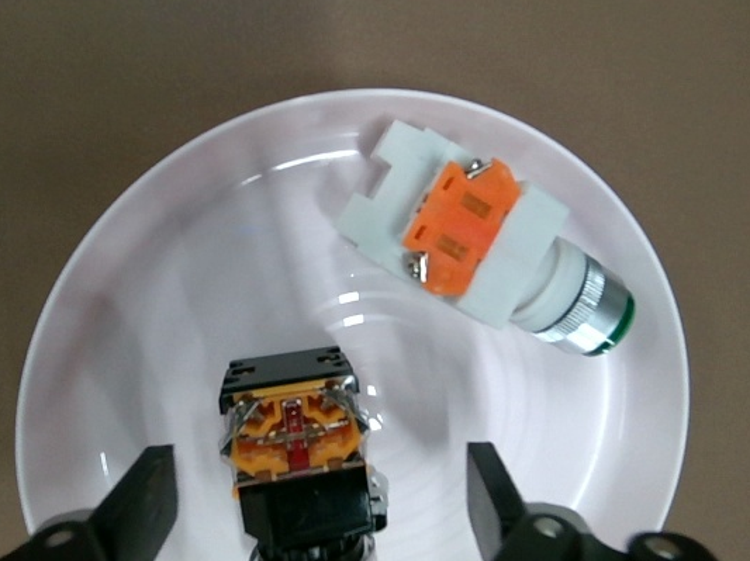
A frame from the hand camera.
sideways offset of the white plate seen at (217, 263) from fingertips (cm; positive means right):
-2.6
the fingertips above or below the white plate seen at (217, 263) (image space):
below
